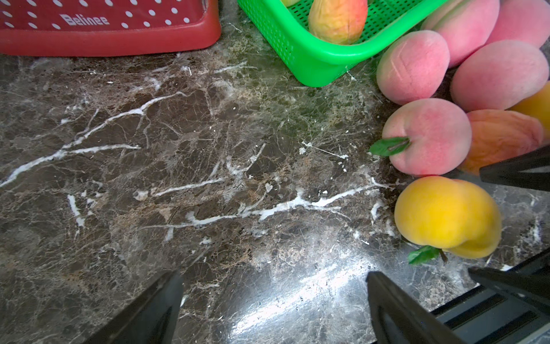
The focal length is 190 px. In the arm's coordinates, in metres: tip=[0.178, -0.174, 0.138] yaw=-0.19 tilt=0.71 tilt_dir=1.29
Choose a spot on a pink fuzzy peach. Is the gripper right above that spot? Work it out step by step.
Pink fuzzy peach: pixel (413, 65)
Spot straight below the gripper: (264, 246)
Gap right in the picture ≈ 0.167 m
Gap up in the picture ≈ 0.186 m
Picture right, in the arm's axes = (cos(yaw), sin(yaw)) = (cos(-0.19), sin(-0.19)) = (0.982, -0.189)
Picture up, in the arm's axes = (-sin(yaw), cos(yaw)) = (0.189, 0.982)
Move = gap right × picture right + gap up × picture up = 0.167 × (0.982, -0.189) + 0.186 × (0.189, 0.982) = (0.199, 0.151) m
Goal = tip + move = (0.178, -0.174) + (0.199, 0.151) = (0.377, -0.023) m
Length of the move = √(0.199² + 0.151²) = 0.250 m
Lined up (within 0.02 m)? 0.250 ≥ 0.02, so no
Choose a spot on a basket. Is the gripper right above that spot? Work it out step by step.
Basket: pixel (44, 27)
Spot straight below the gripper: (264, 246)
Gap right in the picture ≈ -0.246 m
Gap up in the picture ≈ 0.225 m
Picture right, in the arm's axes = (cos(yaw), sin(yaw)) = (cos(-0.19), sin(-0.19)) = (0.982, -0.189)
Picture up, in the arm's axes = (-sin(yaw), cos(yaw)) = (0.189, 0.982)
Move = gap right × picture right + gap up × picture up = -0.246 × (0.982, -0.189) + 0.225 × (0.189, 0.982) = (-0.199, 0.267) m
Goal = tip + move = (0.178, -0.174) + (-0.199, 0.267) = (-0.021, 0.093) m
Length of the move = √((-0.199)² + 0.267²) = 0.333 m
Lined up (within 0.02 m)? 0.333 ≥ 0.02, so no
